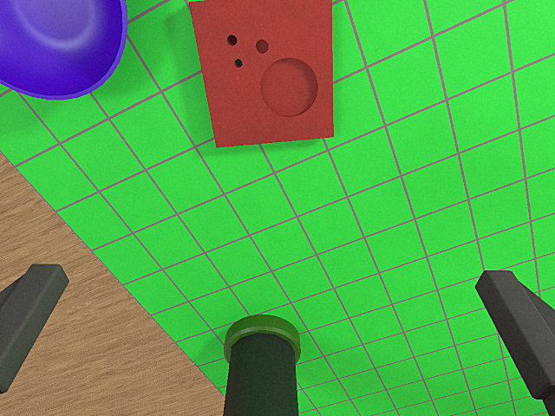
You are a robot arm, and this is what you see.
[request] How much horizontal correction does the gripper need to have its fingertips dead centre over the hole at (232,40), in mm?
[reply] 43 mm
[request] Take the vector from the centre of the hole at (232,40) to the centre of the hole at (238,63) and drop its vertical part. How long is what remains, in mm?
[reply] 16 mm
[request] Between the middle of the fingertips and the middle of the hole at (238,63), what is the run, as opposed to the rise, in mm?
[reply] 30 mm
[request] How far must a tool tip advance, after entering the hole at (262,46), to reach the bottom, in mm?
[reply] 5 mm
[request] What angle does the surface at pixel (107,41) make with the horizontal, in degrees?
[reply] 40°
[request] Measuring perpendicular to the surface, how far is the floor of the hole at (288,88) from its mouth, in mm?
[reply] 4 mm
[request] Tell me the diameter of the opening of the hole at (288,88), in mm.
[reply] 44 mm
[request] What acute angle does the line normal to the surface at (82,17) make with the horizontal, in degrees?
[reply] 90°
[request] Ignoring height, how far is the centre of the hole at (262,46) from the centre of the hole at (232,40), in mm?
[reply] 21 mm
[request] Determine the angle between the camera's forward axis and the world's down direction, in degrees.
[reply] 31°
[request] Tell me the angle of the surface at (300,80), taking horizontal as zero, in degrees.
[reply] 0°
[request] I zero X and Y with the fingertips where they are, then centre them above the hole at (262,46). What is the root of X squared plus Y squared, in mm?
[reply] 30 mm
